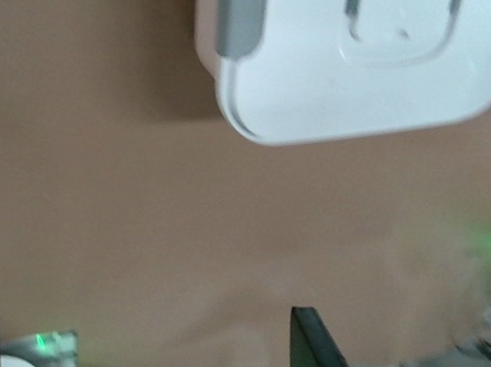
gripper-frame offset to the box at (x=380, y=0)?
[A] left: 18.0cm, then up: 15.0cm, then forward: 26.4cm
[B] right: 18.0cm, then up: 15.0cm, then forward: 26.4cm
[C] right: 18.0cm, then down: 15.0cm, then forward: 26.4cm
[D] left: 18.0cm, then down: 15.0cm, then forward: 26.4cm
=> [B] right: 18.0cm, then up: 15.0cm, then forward: 26.4cm
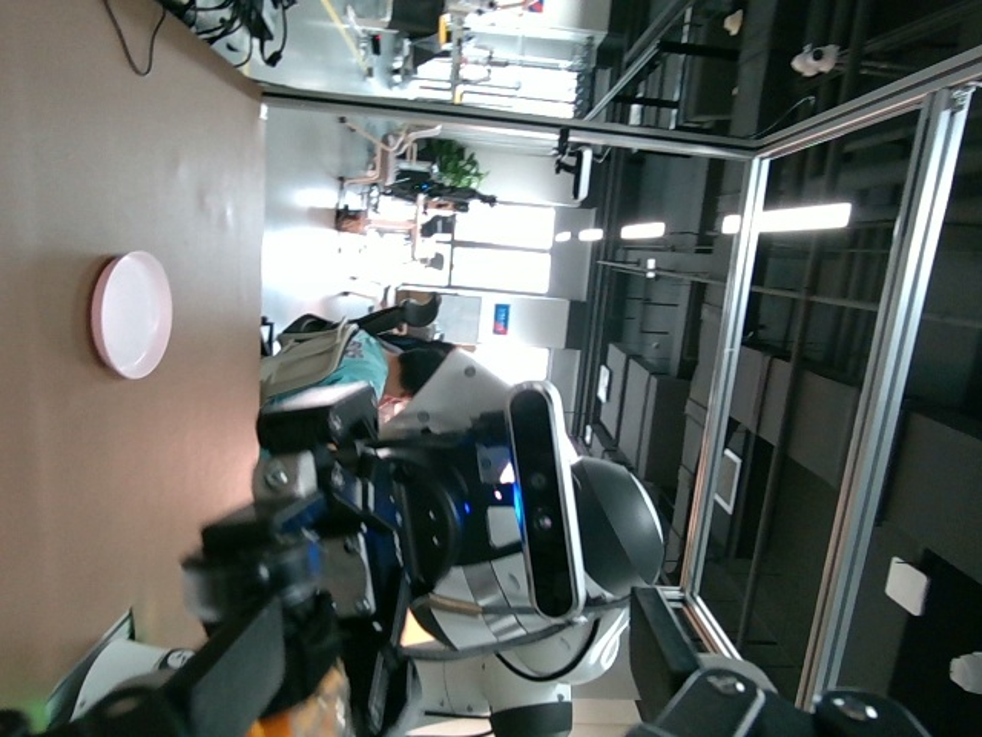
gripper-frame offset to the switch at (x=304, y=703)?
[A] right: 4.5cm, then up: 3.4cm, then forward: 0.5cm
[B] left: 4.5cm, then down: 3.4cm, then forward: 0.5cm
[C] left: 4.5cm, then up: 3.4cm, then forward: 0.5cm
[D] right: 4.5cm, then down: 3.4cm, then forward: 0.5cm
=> [B] left: 4.5cm, then down: 3.4cm, then forward: 0.5cm
